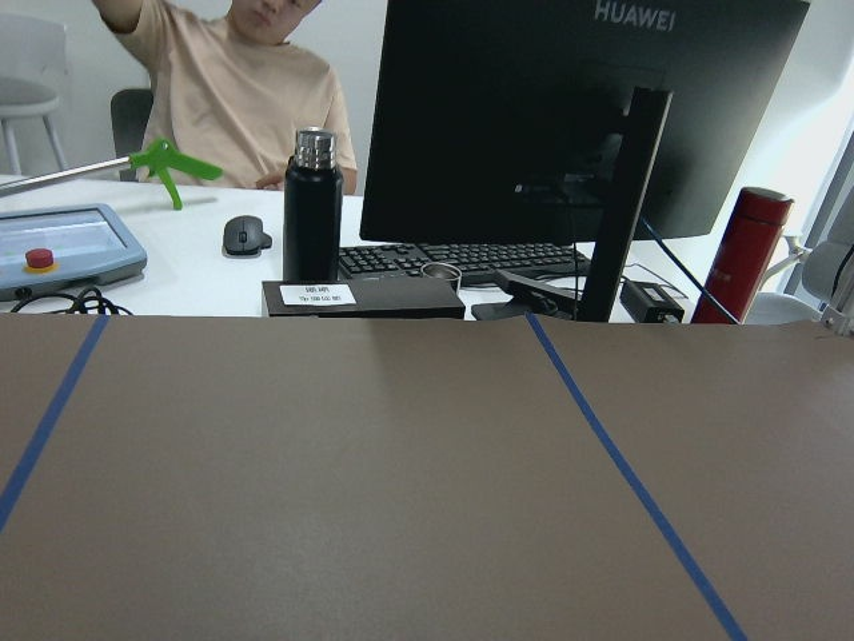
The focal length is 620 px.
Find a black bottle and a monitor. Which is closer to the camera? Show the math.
Black bottle: pixel (312, 176), depth ≈ 71.2 cm
Monitor: pixel (505, 94), depth ≈ 63.7 cm
Compare the depths: 63.7 < 71.2
Closer: monitor
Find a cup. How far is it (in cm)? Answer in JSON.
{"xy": [434, 267], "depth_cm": 86.1}
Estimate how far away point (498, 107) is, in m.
0.643
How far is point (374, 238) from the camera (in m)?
0.686
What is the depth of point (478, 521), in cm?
39.0
